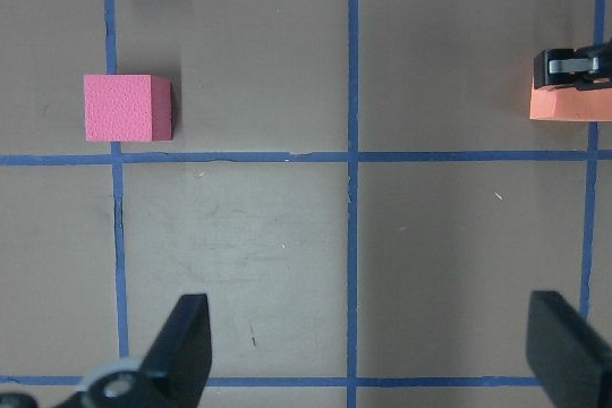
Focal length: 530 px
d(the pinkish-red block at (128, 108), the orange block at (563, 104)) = 38.3 cm.
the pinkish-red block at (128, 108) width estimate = 7.6 cm.
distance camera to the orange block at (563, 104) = 46.5 cm.
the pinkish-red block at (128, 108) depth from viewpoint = 46.9 cm.
